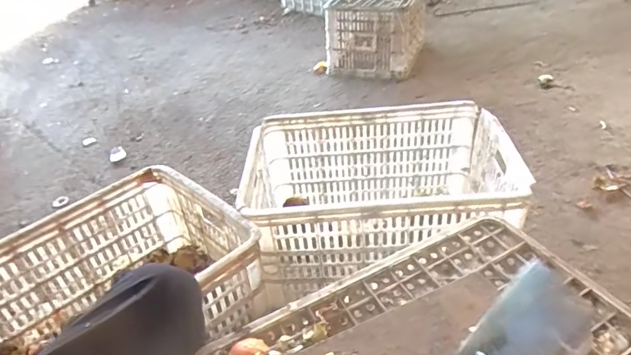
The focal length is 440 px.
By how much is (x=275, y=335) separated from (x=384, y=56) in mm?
1134

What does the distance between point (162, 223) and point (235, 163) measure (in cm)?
30.9

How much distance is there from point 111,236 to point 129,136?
1.661 feet

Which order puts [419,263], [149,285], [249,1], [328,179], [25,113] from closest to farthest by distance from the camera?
[149,285], [419,263], [328,179], [249,1], [25,113]

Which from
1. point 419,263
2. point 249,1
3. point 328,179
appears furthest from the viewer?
point 249,1

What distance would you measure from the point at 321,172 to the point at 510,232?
45.0cm

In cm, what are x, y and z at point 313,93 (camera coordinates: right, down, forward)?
(-0.9, -30.9, 159.2)

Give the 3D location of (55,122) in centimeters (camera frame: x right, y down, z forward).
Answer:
(-74.4, -15.9, 124.5)

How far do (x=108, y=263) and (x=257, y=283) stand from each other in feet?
0.983

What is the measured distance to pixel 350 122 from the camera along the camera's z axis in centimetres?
91.6

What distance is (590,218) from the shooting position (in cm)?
100.2

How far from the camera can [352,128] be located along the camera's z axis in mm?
927

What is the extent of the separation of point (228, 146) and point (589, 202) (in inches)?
34.71

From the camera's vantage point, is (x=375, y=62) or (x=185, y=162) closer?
(x=185, y=162)

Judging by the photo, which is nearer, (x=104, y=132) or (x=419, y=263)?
(x=419, y=263)

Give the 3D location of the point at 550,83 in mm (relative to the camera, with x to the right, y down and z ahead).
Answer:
(667, -268, 1239)

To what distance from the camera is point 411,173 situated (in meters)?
0.994

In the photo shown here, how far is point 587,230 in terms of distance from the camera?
100.1cm

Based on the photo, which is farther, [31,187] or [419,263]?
[31,187]

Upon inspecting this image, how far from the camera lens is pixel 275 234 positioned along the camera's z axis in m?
0.739

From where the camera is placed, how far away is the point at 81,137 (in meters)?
1.197

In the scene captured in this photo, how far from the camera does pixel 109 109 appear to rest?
4.154 ft

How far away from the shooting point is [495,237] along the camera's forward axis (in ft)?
2.065
